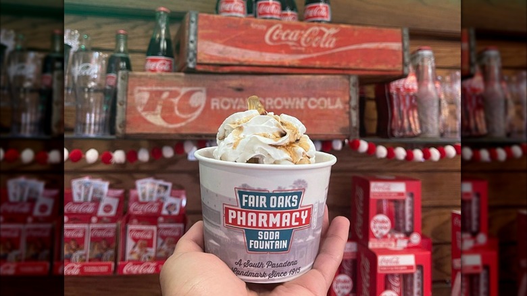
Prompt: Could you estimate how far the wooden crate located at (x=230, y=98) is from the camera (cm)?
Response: 82.5cm.

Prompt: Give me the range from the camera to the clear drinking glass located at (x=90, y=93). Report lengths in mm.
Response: 855mm.

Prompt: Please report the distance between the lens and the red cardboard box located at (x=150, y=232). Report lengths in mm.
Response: 856mm.

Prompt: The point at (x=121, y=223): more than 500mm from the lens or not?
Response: Yes.

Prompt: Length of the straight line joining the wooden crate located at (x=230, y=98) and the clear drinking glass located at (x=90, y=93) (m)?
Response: 0.277m.

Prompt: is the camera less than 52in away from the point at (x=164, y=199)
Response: Yes.

